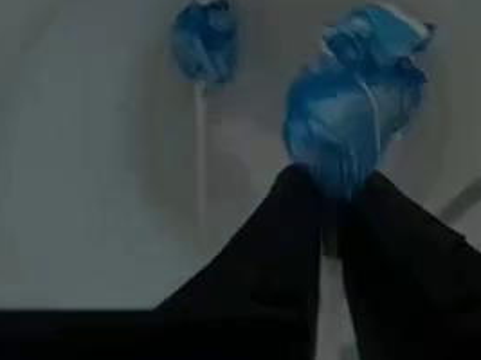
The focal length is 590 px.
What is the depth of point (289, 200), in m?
0.09
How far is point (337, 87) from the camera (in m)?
0.10
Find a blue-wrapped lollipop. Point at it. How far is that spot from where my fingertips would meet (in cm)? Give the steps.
Where the fingertips would meet: at (337, 197), depth ≈ 11.0 cm
Blue-wrapped lollipop: at (355, 90), depth ≈ 9.6 cm
Ahead = object depth − fingertip depth = 9.6 − 11.0 = -1.4 cm
Right of the fingertips ≈ 0.2 cm
Down from the fingertips ≈ -2.0 cm
Straight-line distance = √(ahead² + right² + down²) = √((-1.4)² + 0.2² + (-2.0)²) = 2.4 cm
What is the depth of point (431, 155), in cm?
20.2
